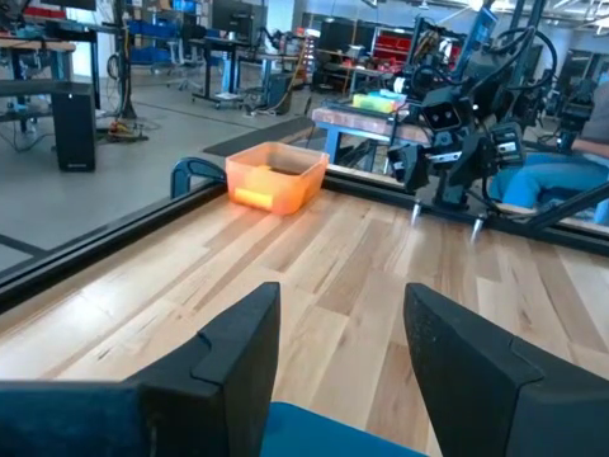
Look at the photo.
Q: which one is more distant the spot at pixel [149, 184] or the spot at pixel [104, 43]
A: The spot at pixel [104, 43] is further away.
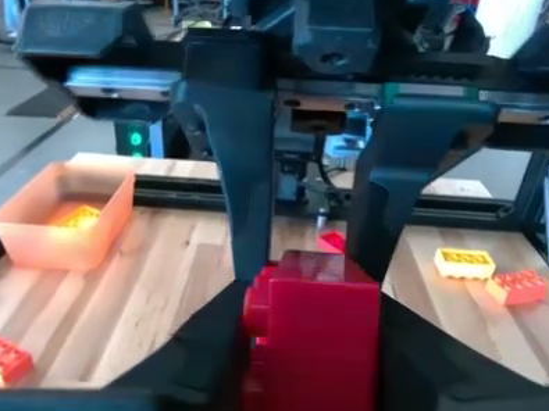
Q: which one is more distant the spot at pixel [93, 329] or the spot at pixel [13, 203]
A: The spot at pixel [13, 203] is further away.
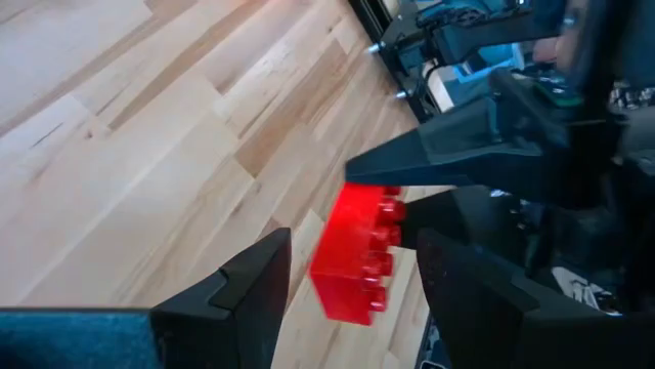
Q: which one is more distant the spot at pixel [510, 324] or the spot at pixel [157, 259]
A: The spot at pixel [157, 259] is further away.
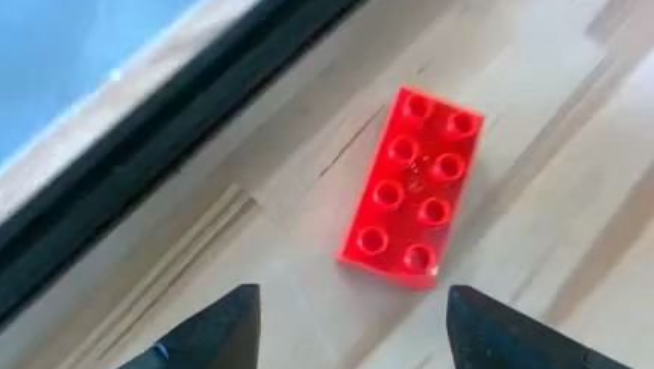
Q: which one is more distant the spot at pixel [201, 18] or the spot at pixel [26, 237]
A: The spot at pixel [201, 18] is further away.
